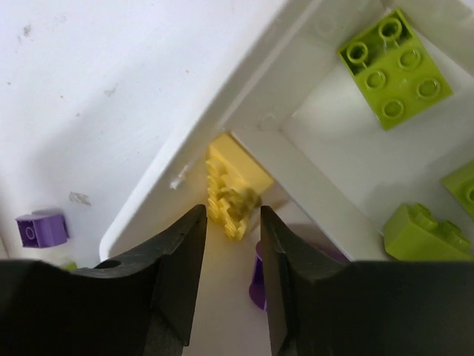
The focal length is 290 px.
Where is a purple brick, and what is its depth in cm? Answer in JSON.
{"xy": [41, 230], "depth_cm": 29.3}
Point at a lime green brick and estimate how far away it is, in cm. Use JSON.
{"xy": [397, 77], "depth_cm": 12.7}
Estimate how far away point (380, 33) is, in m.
0.132
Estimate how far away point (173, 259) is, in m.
0.085
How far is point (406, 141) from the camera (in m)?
0.157
